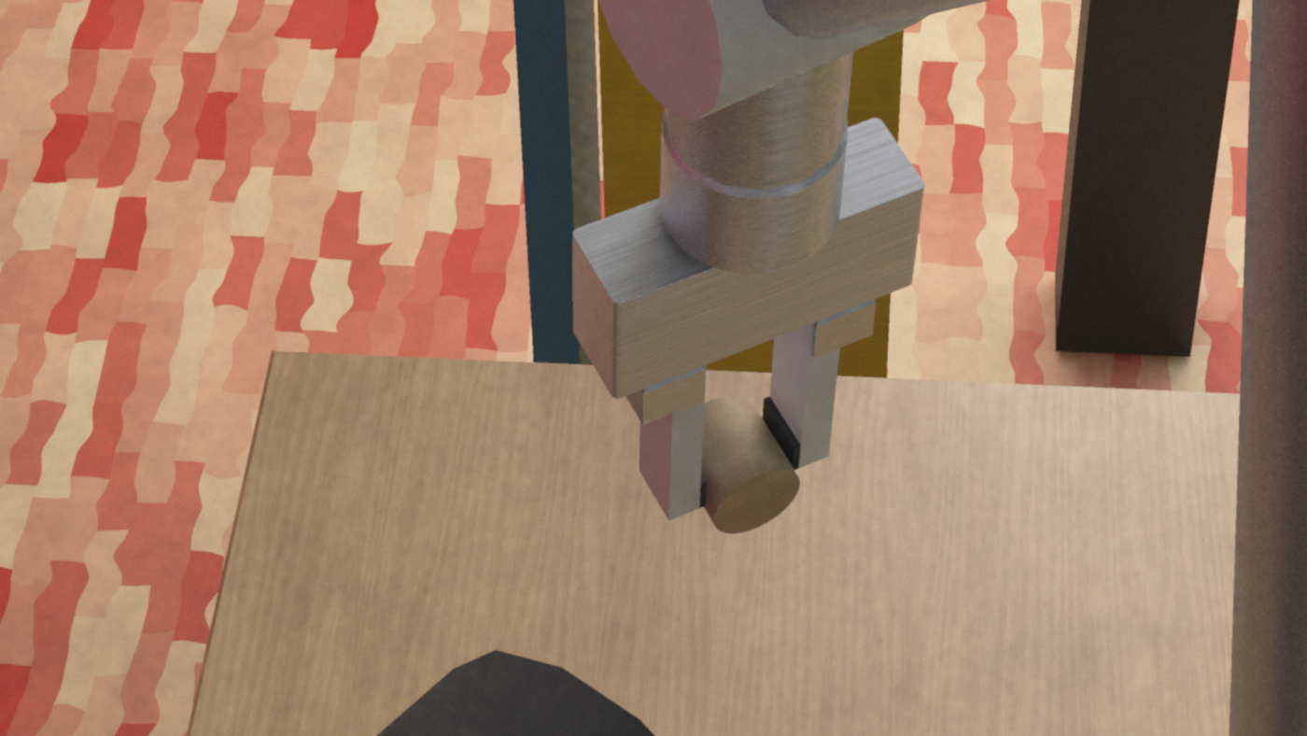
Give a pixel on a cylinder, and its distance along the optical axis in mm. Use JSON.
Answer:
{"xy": [743, 467], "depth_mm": 1109}

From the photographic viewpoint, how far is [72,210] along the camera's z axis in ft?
9.12

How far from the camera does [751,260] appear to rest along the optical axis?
99.5 centimetres

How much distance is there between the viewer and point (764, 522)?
1.13m

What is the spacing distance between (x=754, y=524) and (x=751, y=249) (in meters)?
0.16

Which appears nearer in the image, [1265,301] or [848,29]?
[1265,301]

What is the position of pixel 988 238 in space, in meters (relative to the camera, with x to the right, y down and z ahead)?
(0.271, -0.105, 2.742)

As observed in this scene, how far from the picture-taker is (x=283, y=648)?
129.0cm

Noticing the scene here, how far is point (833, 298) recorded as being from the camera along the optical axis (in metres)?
1.05

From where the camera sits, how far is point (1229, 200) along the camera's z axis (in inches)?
109.06

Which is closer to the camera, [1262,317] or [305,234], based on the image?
[1262,317]

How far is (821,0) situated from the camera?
0.87m

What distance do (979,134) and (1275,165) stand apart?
2106 mm

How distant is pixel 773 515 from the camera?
113.1 centimetres

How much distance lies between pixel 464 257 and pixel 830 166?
5.803 feet

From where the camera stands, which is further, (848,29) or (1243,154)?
(1243,154)

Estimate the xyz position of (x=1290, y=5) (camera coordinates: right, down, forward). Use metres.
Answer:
(0.133, -0.076, 0.707)

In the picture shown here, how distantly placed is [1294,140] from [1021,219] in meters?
2.04
